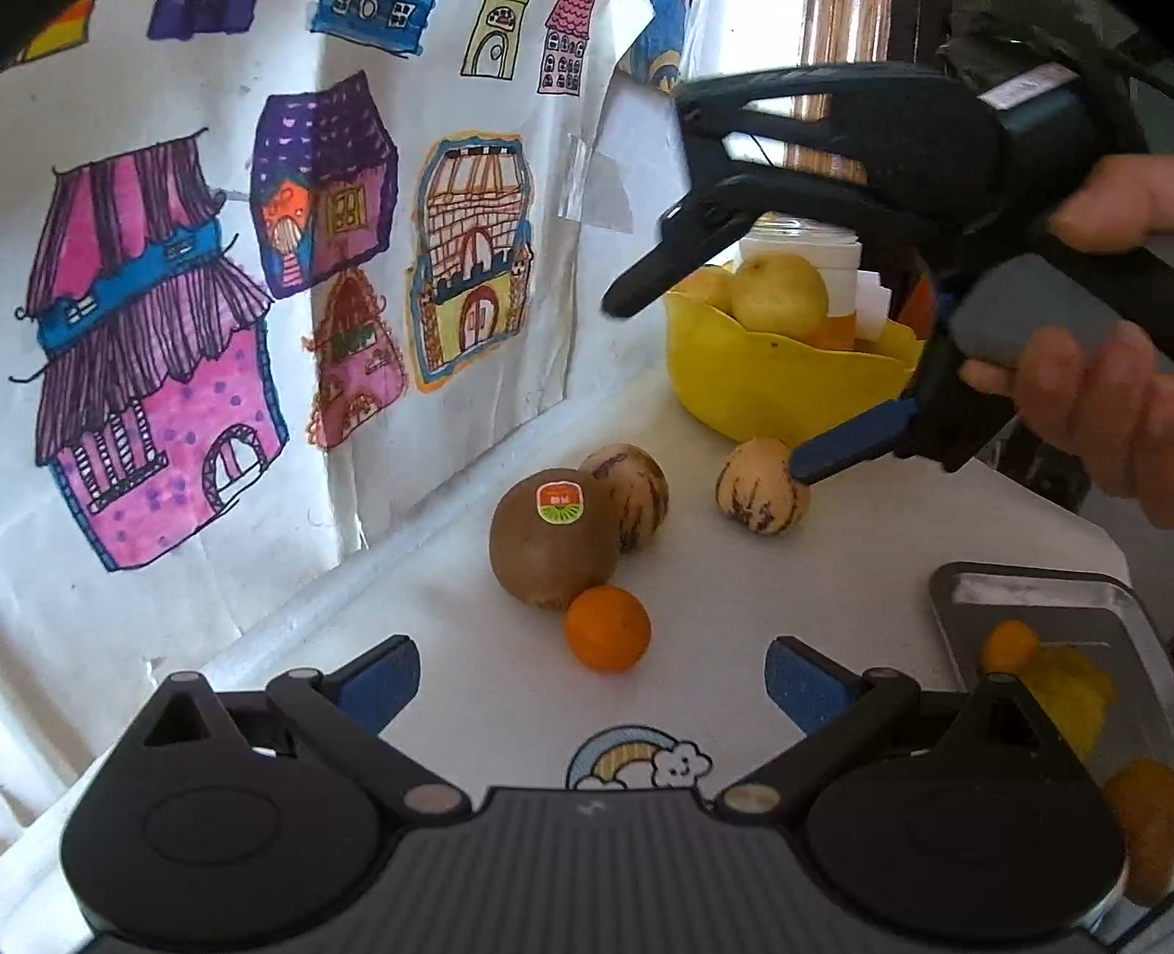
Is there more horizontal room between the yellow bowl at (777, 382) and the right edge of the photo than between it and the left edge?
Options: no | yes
no
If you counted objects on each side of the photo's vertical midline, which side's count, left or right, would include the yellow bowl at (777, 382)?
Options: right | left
right
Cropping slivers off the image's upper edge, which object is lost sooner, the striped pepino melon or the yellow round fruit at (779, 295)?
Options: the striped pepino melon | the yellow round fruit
the yellow round fruit
